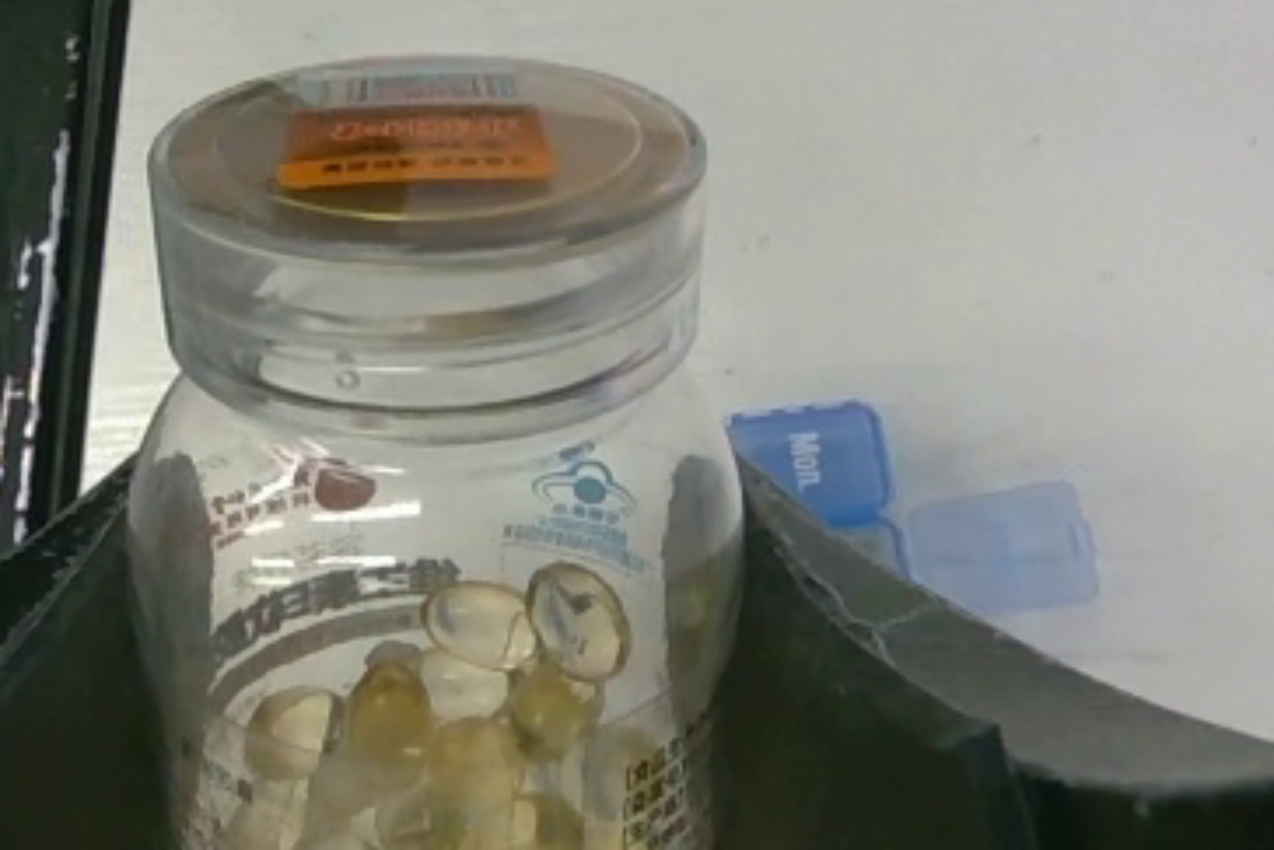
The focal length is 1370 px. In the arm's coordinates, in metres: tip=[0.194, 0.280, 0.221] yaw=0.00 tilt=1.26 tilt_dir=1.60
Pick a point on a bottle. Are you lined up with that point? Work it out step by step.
Bottle: pixel (435, 505)
Where the gripper would land, going straight down: (444, 462)
Error right in the picture ≈ 0.006 m
Error up in the picture ≈ -0.018 m
Picture right, in the arm's axes = (cos(yaw), sin(yaw)) = (cos(0.00), sin(0.00)) = (1.000, 0.000)
Picture up, in the arm's axes = (-sin(yaw), cos(yaw)) = (0.000, 1.000)
Move = error right · picture right + error up · picture up = 0.006 · (1.000, 0.000) + (-0.018) · (0.000, 1.000) = (0.006, -0.018) m
New position = tip + move = (0.194, 0.280) + (0.006, -0.018) = (0.200, 0.262) m
Length of the move = √(0.006² + (-0.018)²) = 0.019 m
Lined up (within 0.02 m)? 0.019 < 0.02, so yes
